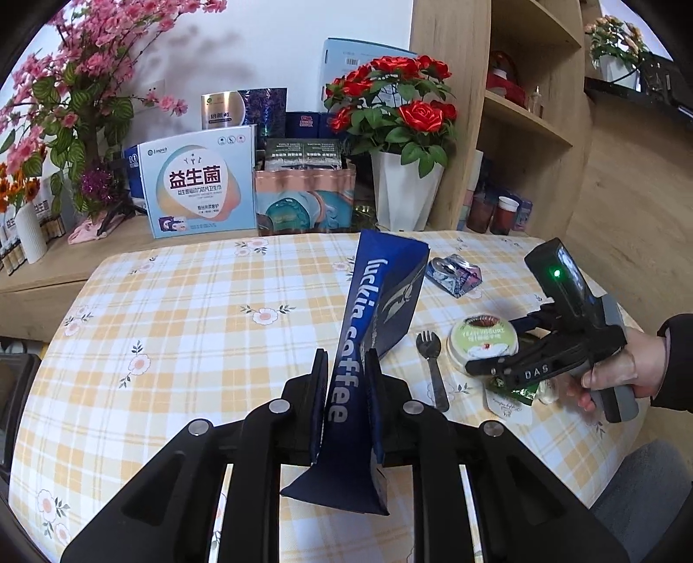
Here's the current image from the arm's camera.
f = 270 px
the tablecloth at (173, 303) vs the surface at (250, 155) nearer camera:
the tablecloth at (173, 303)
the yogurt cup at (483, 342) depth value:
261 millimeters
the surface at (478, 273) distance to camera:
423 millimeters
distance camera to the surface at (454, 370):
269 millimeters
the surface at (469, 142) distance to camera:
469 millimeters
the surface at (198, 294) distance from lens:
333 millimeters
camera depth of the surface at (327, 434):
83 millimeters
